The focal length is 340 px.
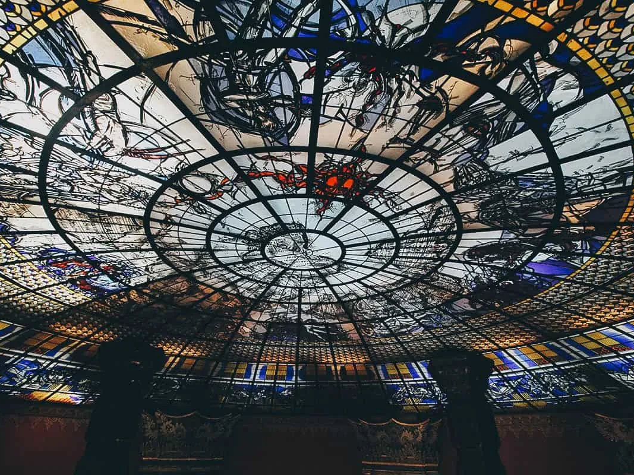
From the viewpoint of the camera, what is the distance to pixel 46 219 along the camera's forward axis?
6324 millimetres

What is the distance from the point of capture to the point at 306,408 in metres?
15.7

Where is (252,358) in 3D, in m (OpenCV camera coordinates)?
(-2.79, 5.20, 14.63)

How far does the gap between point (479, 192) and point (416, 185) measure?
1031 mm

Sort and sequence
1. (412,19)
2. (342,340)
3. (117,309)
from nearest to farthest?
(412,19), (117,309), (342,340)

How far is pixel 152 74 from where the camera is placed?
3.72 metres

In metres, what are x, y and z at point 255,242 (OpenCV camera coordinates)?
(-1.41, 0.11, 7.77)

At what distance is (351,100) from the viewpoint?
4.14 m

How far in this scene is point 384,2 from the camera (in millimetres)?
3110

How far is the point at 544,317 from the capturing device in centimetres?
982

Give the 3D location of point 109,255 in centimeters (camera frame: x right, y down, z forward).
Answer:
(-477, 42, 774)

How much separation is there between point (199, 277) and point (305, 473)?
11.1 metres

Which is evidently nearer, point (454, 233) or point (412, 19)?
point (412, 19)

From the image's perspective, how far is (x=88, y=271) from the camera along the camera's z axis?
8.25 meters

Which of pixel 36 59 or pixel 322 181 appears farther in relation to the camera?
pixel 322 181

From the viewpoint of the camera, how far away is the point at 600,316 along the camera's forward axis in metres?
9.37

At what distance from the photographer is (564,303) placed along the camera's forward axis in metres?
8.99

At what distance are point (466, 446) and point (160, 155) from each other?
1016cm

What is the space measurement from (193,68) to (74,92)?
4.89 feet

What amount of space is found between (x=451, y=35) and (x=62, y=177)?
5.77 metres

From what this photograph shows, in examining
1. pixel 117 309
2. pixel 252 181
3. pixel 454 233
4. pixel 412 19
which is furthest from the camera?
pixel 117 309

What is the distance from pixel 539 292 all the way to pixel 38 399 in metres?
17.2
